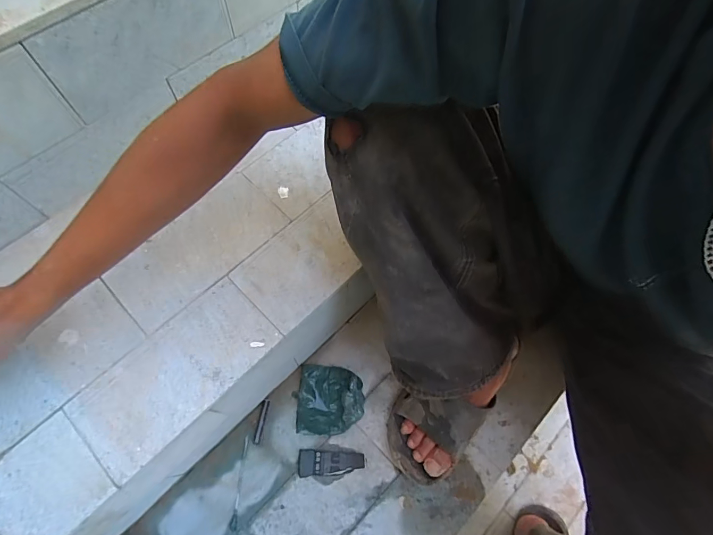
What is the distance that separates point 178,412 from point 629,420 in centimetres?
45.4

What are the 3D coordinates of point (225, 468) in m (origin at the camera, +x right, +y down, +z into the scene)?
(-0.178, 0.273, 0.553)

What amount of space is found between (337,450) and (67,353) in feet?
1.135

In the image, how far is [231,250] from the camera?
0.475 m

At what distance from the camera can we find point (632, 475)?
0.387m

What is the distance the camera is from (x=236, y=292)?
1.487ft

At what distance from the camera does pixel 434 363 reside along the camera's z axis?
0.438 m

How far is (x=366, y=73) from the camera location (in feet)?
0.778

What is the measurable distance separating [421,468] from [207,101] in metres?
0.487

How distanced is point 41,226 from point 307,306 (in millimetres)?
328

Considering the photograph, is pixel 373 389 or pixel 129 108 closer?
pixel 129 108

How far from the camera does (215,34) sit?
0.475 metres

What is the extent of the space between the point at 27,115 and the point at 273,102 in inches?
10.81

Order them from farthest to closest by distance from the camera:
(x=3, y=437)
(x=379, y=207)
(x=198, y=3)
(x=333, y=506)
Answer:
(x=333, y=506)
(x=198, y=3)
(x=3, y=437)
(x=379, y=207)

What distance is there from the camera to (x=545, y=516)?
70.2 centimetres

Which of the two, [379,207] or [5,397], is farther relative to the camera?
[5,397]

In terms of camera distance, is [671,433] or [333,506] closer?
[671,433]

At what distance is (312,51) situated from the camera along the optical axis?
25.5 centimetres

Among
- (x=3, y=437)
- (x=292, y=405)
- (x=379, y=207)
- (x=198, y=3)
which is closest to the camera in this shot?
(x=379, y=207)

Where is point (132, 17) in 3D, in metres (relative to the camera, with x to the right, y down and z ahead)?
(-0.217, -0.242, 0.394)

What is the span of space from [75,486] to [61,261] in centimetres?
20.9

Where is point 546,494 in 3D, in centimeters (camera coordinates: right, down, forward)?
(34.6, 41.5, 74.3)

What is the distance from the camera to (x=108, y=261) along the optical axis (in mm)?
355
